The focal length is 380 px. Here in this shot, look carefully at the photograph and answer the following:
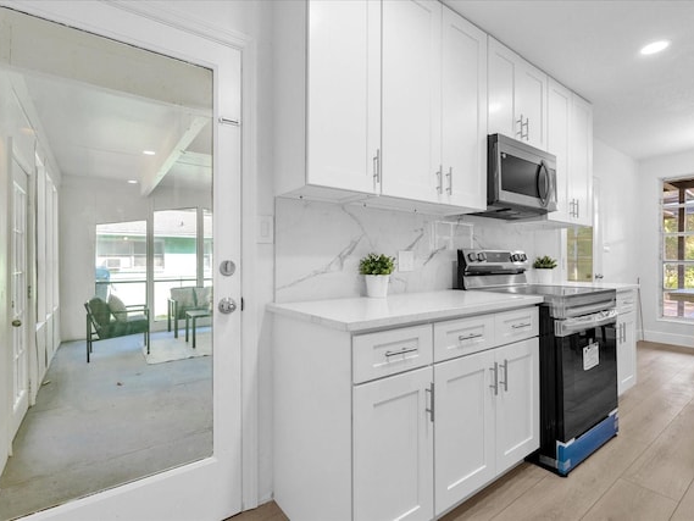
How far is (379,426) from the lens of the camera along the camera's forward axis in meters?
1.35

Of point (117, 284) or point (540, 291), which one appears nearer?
point (117, 284)

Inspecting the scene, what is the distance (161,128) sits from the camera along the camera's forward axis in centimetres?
159

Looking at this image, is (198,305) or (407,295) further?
(407,295)

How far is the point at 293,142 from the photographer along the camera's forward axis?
1633 millimetres

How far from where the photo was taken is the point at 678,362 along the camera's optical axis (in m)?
3.96

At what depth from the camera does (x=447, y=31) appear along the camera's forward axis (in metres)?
2.04

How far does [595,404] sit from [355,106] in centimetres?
209

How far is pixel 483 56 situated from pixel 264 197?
1581mm

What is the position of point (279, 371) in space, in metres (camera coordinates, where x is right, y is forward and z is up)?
(-0.30, 1.72, -0.49)

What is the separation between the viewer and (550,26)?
7.29 feet

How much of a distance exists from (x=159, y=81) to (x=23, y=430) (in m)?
1.36

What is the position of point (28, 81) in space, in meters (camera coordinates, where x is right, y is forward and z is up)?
(-1.09, 1.35, 0.61)

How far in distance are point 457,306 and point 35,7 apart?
1858 millimetres

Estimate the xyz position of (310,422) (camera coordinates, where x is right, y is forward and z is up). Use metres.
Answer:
(-0.14, 1.49, -0.63)

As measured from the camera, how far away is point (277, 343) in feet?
5.70

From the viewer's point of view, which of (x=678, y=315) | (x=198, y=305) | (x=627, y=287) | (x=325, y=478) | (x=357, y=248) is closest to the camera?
(x=325, y=478)

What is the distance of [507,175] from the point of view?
2327 mm

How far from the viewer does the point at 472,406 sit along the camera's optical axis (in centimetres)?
165

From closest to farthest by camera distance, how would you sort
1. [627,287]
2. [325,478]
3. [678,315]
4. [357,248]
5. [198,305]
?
[325,478] → [198,305] → [357,248] → [627,287] → [678,315]

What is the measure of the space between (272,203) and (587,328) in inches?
71.9

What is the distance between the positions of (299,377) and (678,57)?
3.23 m

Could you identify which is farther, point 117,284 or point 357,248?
point 357,248
